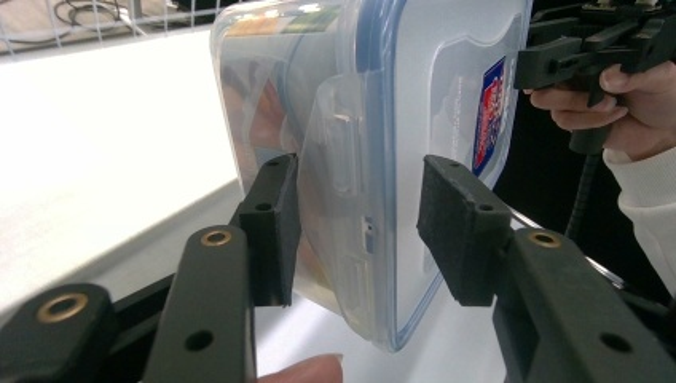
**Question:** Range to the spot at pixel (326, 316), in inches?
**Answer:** 14.8 in.

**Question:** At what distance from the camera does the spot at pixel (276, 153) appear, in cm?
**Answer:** 13.7 cm.

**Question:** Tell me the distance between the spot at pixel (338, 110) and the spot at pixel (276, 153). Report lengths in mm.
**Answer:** 43 mm.

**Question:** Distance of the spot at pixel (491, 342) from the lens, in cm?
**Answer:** 42.1 cm.

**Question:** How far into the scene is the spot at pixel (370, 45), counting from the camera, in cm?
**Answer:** 9.3 cm.

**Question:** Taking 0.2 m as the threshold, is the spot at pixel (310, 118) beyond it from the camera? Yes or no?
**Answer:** No.

